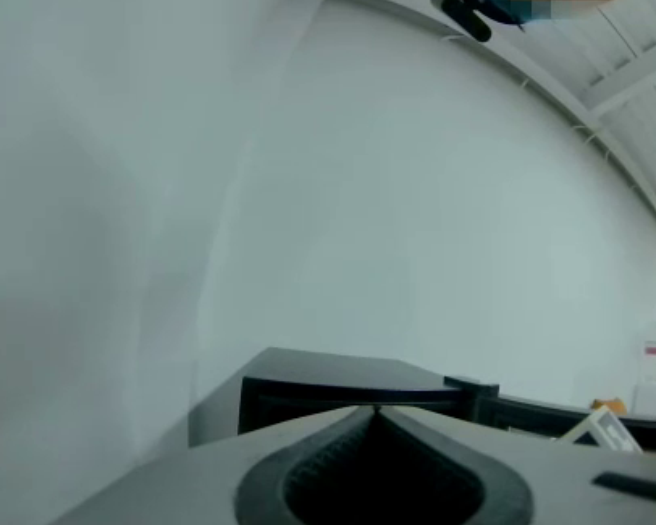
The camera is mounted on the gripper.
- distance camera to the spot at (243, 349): 23.7 inches.
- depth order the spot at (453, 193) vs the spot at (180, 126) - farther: The spot at (453, 193).
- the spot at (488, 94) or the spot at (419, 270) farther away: The spot at (488, 94).
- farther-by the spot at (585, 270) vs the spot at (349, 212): 8.0 inches.
